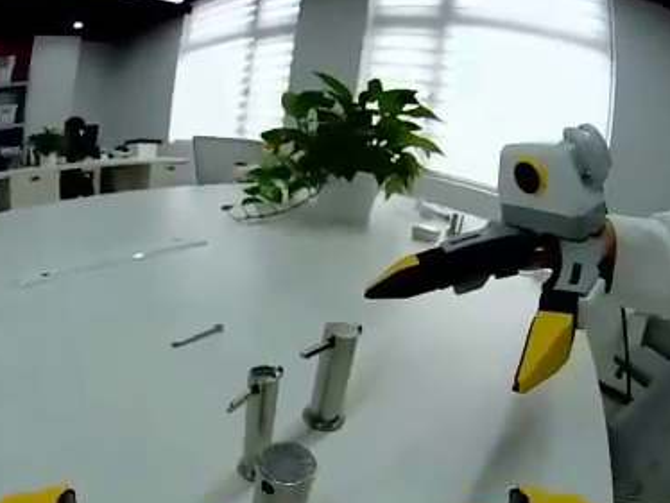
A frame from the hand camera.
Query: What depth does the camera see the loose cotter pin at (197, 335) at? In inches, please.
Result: roughly 11.4 inches
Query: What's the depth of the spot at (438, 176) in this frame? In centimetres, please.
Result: roughly 248.6 centimetres
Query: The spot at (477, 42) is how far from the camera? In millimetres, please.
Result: roughly 2210 millimetres
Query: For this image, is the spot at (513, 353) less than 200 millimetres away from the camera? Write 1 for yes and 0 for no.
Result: 0
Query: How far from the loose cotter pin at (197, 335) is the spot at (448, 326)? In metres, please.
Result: roughly 0.271 metres
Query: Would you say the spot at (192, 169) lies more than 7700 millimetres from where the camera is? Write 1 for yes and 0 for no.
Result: 0
